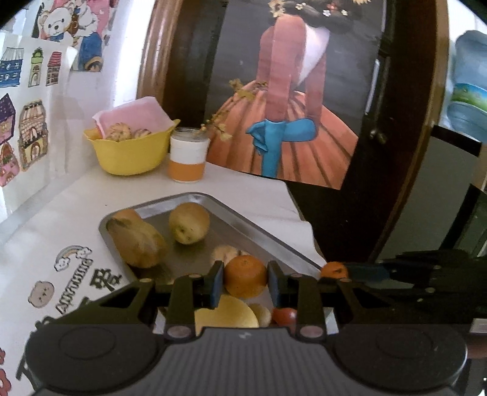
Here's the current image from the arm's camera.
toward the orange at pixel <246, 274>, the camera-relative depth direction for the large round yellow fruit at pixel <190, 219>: closer
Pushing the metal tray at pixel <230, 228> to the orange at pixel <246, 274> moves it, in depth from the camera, closer
